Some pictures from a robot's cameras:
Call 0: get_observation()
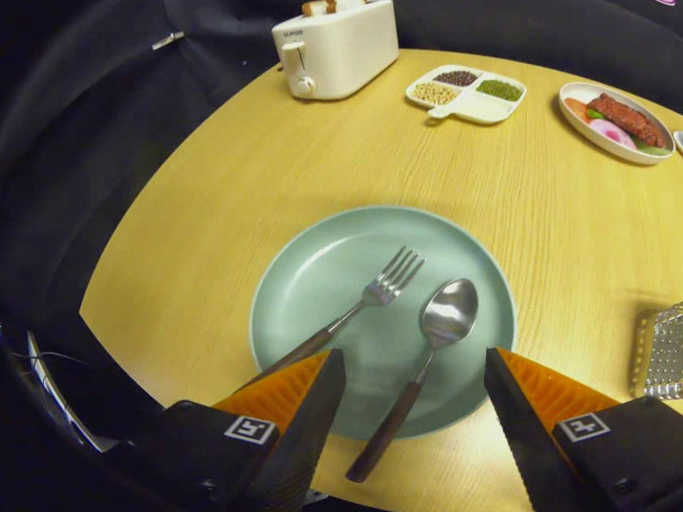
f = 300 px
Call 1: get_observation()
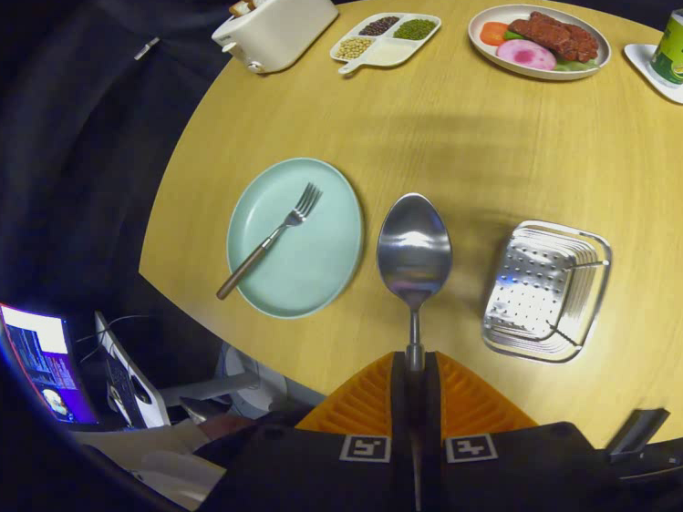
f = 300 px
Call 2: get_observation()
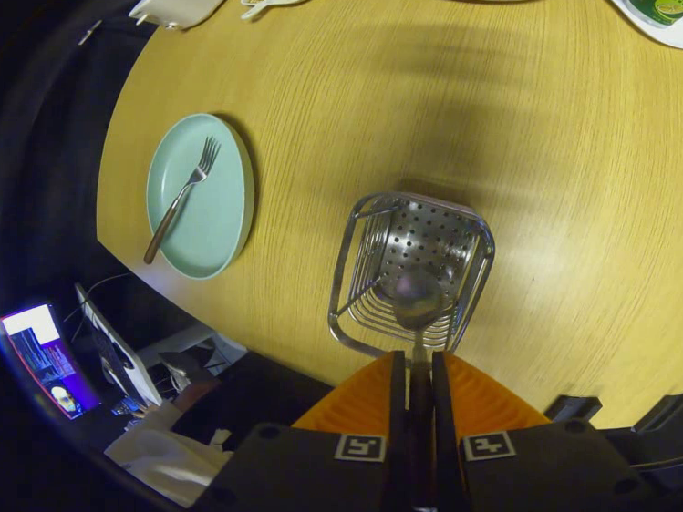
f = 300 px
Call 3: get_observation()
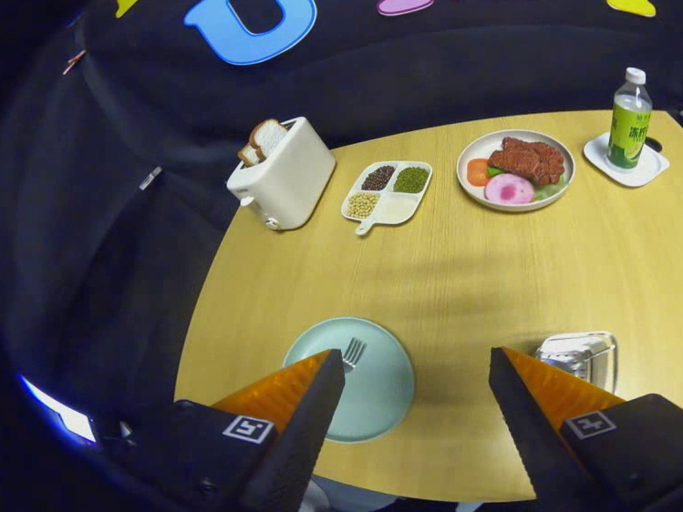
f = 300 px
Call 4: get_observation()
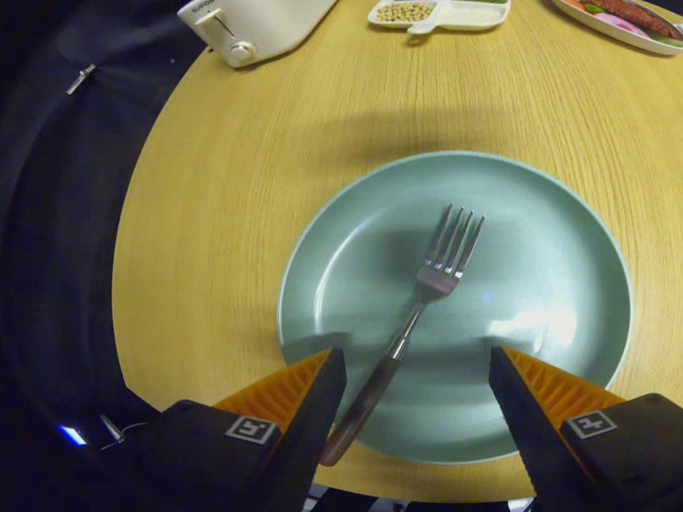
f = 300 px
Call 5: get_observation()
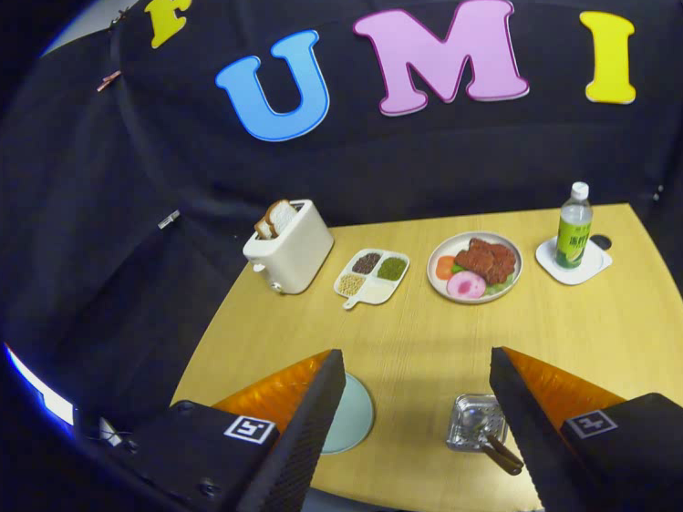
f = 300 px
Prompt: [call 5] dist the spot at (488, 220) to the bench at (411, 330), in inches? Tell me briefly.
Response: Looks like 16.8 inches.

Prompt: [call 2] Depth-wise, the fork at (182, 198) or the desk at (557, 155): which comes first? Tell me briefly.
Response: The desk, I think.

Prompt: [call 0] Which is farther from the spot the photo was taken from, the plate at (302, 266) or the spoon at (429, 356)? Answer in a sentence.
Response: It's the plate.

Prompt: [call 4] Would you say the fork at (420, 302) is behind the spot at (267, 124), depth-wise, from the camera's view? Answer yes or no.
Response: No.

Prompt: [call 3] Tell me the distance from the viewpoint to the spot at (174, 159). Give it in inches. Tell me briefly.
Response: Approximately 36.9 inches.

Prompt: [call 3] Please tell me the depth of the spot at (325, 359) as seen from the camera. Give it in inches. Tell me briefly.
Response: 5.6 inches or so.

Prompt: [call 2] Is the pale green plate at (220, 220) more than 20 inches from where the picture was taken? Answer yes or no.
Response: No.

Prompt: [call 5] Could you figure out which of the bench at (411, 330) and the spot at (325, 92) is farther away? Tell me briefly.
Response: Farther: the spot at (325, 92)

